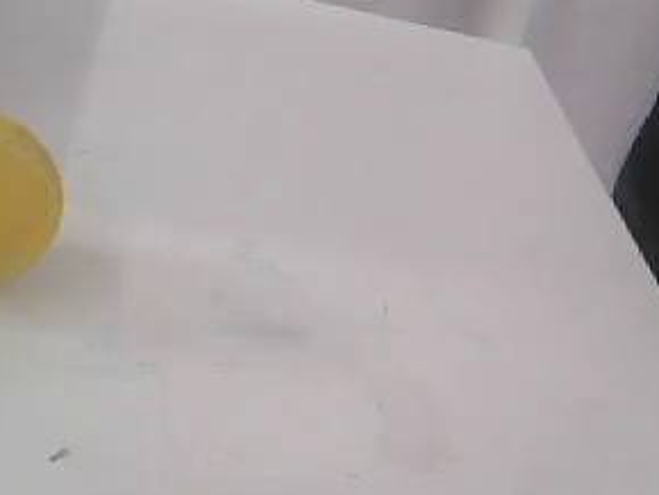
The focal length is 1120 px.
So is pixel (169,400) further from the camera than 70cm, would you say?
Nope.

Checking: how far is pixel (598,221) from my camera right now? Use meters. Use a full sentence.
From the lens, pixel (598,221) is about 0.591m away.

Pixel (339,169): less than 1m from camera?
Yep.

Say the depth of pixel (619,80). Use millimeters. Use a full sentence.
From where the picture was taken, pixel (619,80) is about 869mm away.

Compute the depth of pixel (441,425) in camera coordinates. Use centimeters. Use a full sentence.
The estimated depth of pixel (441,425) from the camera is 41.2cm.

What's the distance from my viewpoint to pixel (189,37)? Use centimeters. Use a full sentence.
Relative to the camera, pixel (189,37) sits at a depth of 65.1cm.

